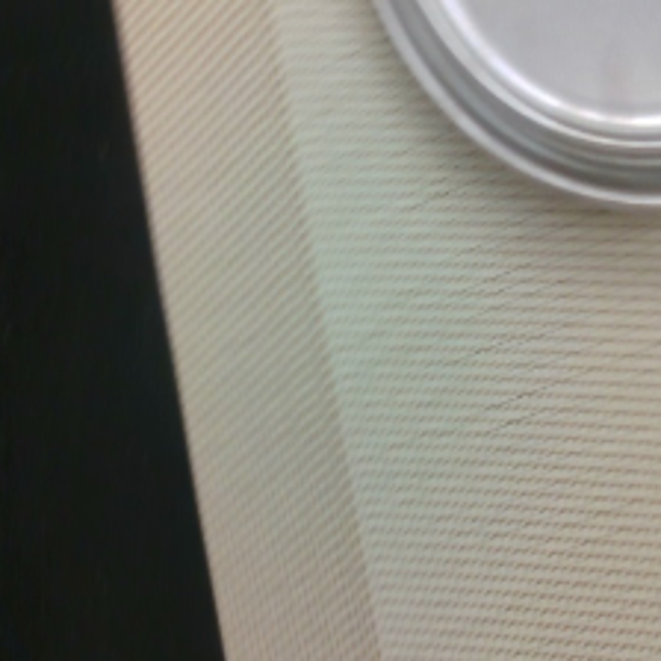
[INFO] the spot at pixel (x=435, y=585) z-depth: 19.4 centimeters.
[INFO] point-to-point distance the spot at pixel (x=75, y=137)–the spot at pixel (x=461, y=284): 11.2 centimeters.
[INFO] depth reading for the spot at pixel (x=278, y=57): 20.1 centimeters.
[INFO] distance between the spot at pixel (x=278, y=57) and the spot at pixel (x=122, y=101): 4.5 centimeters.
